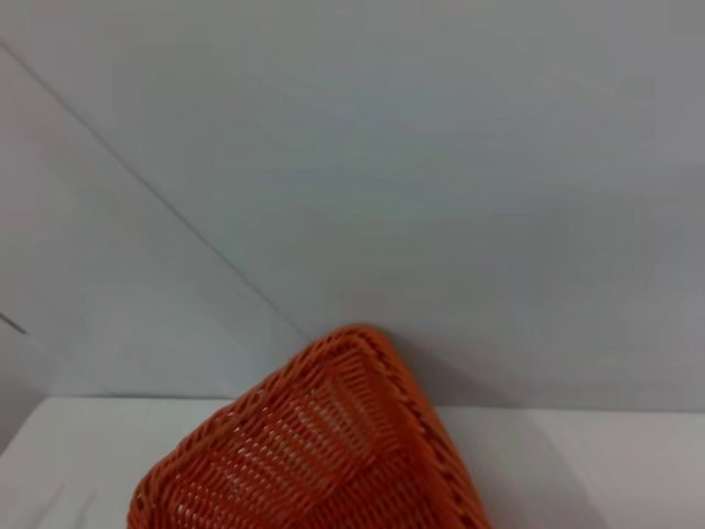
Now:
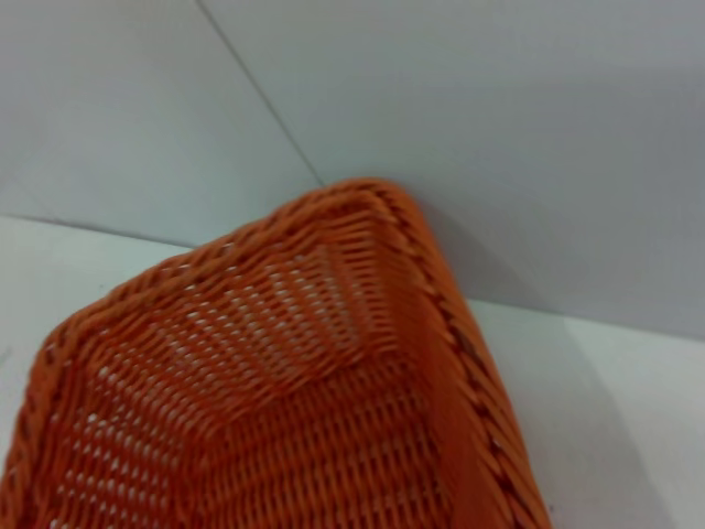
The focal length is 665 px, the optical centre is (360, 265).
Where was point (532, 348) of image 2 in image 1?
[506, 438]
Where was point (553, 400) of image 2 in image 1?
[528, 478]
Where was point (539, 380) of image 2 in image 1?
[515, 464]
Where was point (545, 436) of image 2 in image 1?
[526, 509]
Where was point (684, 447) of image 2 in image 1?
[628, 499]
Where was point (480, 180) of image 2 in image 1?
[430, 320]
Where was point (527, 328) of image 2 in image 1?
[500, 423]
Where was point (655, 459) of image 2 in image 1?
[608, 511]
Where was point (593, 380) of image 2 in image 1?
[555, 457]
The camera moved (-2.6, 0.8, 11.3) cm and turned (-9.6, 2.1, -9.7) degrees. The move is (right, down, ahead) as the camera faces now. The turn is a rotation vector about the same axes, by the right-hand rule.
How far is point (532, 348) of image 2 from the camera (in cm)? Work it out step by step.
Match in image 1: (506, 438)
Lens distortion: small
With the camera's turn undone = (506, 438) rotated by (9.6, -2.1, 9.7) degrees = (456, 342)
Parallax in x = 456 - 532 = -76 px
Pixels from centre = 456 - 360 = 96 px
Depth = (focal length · move right - pixels from centre · move ahead) / parallax = (665 · (-2.6) - 96 · 11.3) / (-76) = (-1729 - 1084.8) / (-76) = -2813.8 / (-76) = 37.0 cm
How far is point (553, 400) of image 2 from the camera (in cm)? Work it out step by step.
Match in image 1: (528, 478)
Lens distortion: small
With the camera's turn undone = (528, 478) rotated by (9.6, -2.1, 9.7) degrees = (469, 381)
Parallax in x = 469 - 553 = -84 px
Pixels from centre = 469 - 360 = 109 px
Depth = (focal length · move right - pixels from centre · move ahead) / parallax = (665 · (-2.6) - 109 · 11.3) / (-84) = (-1729 - 1231.7) / (-84) = -2960.7 / (-84) = 35.2 cm
